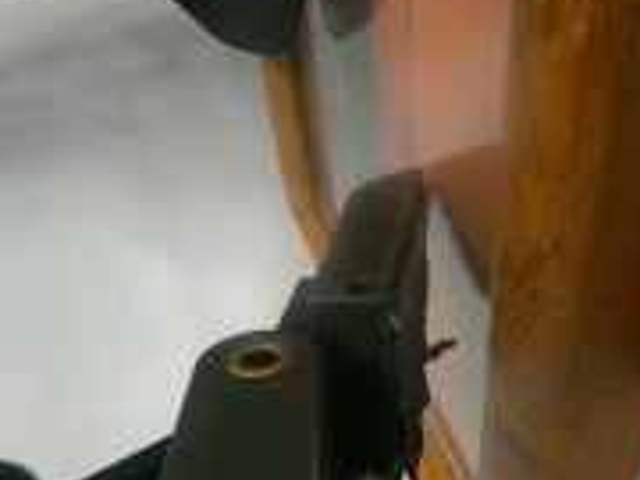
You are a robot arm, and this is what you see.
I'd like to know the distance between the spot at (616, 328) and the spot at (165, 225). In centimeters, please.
about 18.4 cm
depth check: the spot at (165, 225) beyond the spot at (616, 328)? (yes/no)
yes
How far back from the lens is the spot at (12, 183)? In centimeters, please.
about 27.8 cm
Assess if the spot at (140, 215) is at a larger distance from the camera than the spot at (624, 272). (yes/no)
yes
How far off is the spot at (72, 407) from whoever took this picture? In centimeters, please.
about 21.2 cm
